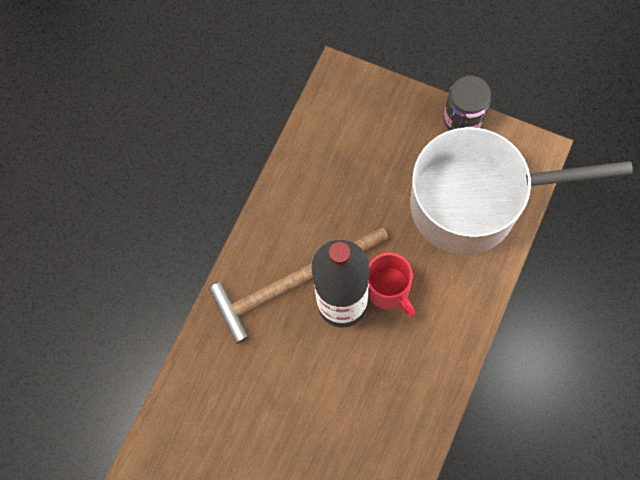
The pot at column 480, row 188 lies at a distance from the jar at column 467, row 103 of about 0.5 ft.
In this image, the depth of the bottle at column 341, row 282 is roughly 4.2 ft.
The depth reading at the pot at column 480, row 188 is 5.2 ft.
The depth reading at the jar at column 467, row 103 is 5.0 ft.
